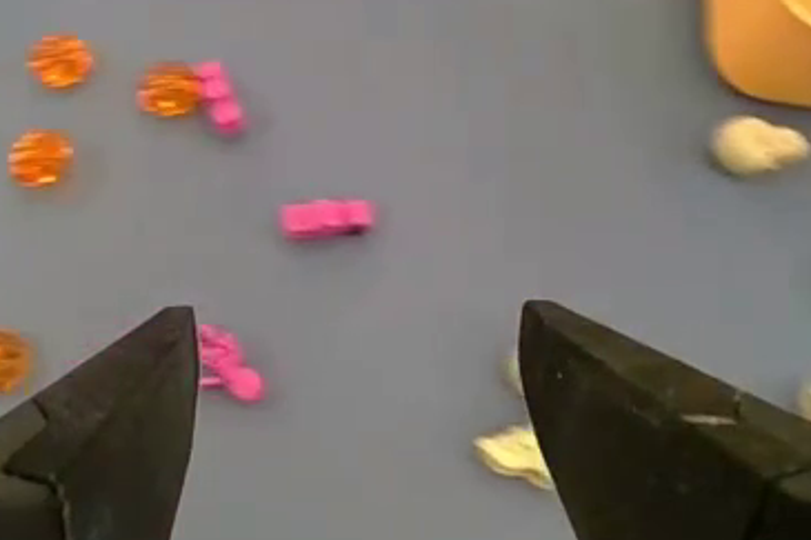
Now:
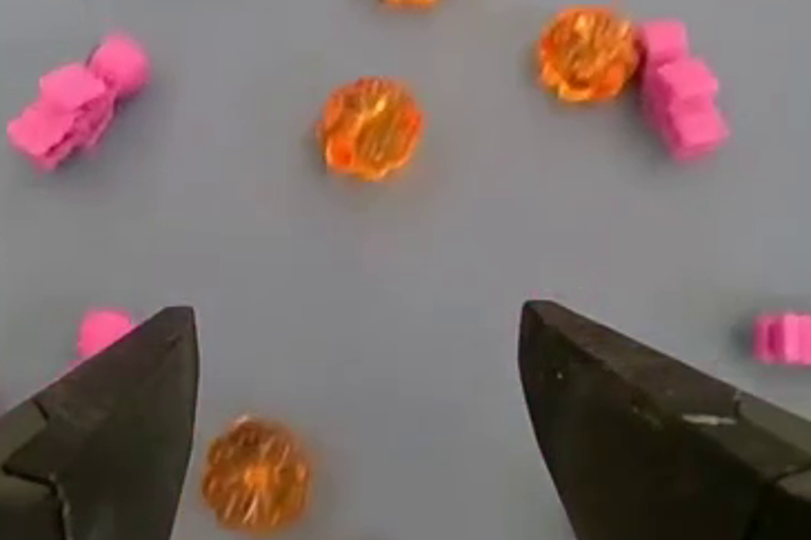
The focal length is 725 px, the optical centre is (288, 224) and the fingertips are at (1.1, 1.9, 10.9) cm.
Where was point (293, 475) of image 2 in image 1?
[18, 355]
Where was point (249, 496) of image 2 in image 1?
out of view
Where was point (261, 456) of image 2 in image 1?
out of view
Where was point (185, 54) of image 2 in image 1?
out of view
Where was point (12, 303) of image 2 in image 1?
out of view
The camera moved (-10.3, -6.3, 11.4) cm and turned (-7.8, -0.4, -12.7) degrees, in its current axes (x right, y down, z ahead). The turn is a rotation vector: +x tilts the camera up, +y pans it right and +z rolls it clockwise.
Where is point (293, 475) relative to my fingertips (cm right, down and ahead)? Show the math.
In image 1: (18, 355)
Lens distortion: small
Corrected for the turn = (18, 355) rotated by (7.8, 0.4, 12.7) degrees = (15, 195)
Parallax in y = 195 − 475 = -280 px
Pixels from centre = 195 − 224 = -29 px
Depth = (focal length × move down − pixels from centre × move ahead) ÷ parallax = (725 × (-6.3) − (-29) × 11.4) ÷ (-280) = (-4567.5 − (-330.6)) ÷ (-280) = -4236.9 ÷ (-280) = 15.1 cm
Right of the camera = (x − centre x) × depth ÷ focal length = (293 − 288) × 15.1 ÷ 725 = 0.1 cm
Down from the camera = (y − centre y) × depth ÷ focal length = (475 − 224) × 15.1 ÷ 725 = 5.2 cm
Offset = (right, down, depth) − fingertips = (0.1, 5.2, 15.1) − (1.1, 1.9, 10.9) = (-1.0, 3.3, 4.2) cm
Is that point where the fingertips would close? no
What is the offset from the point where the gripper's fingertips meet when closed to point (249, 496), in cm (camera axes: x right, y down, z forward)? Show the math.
In image 1: out of view, so can't triangulate
Depth by eye ≈ 14.7 cm
Right of the camera = (x − centre x) × depth ÷ focal length = (249 − 288) × 14.7 ÷ 725 = -0.8 cm
Down from the camera = (y − centre y) × depth ÷ focal length = (496 − 224) × 14.7 ÷ 725 = 5.5 cm
Offset = (right, down, depth) − fingertips = (-0.8, 5.5, 14.7) − (1.1, 1.9, 10.9) = (-1.9, 3.6, 3.8) cm
Is that point where the fingertips would close? no
